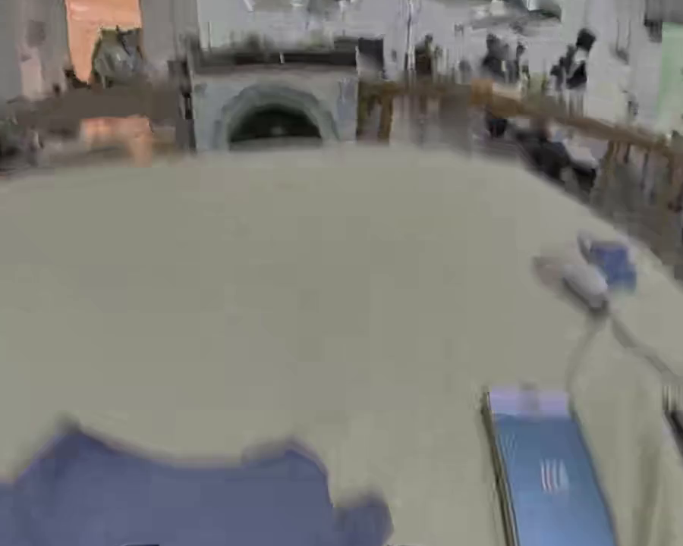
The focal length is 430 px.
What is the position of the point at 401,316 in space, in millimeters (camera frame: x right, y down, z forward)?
(57, 40, 408)

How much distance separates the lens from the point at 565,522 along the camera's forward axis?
0.215m

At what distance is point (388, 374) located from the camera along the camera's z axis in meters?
0.334

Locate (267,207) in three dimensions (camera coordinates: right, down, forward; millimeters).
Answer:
(-112, -104, 666)

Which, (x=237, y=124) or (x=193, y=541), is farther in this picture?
(x=237, y=124)

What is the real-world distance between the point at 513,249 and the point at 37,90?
6.762m

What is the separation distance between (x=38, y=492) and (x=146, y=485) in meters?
0.073

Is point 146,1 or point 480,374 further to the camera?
point 146,1

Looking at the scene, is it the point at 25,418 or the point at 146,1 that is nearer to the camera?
the point at 25,418

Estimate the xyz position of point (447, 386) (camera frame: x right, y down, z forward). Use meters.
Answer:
(0.085, 0.086, 0.327)

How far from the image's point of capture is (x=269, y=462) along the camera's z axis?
0.244 m

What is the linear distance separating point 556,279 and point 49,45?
7.119 m

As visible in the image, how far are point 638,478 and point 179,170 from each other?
0.936 m

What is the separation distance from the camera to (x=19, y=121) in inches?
55.64

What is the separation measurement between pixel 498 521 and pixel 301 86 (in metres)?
1.499

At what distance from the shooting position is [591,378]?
0.349m

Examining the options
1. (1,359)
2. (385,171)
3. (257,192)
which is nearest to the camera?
(1,359)

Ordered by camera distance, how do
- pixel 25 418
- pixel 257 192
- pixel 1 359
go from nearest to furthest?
pixel 25 418 → pixel 1 359 → pixel 257 192

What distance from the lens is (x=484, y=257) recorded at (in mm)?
552

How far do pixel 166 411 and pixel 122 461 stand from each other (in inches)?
2.23

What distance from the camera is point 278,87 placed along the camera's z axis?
57.36 inches

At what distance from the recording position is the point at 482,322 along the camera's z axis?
41.2 cm

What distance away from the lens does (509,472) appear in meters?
0.247
